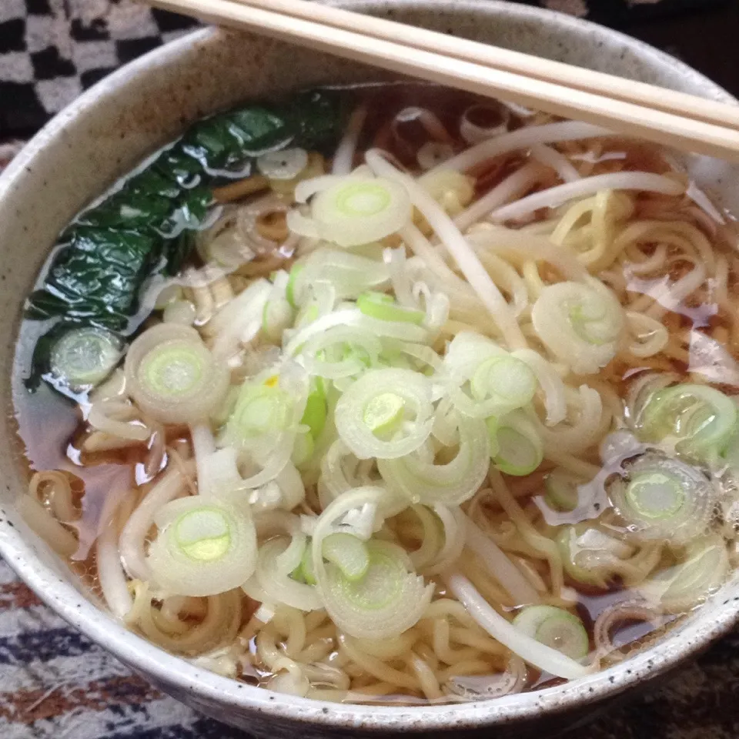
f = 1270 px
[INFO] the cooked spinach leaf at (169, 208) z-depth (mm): 304
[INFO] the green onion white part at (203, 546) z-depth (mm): 246
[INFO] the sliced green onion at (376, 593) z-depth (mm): 244
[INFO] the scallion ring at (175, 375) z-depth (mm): 270
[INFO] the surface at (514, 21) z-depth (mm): 302
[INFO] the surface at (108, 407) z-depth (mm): 276
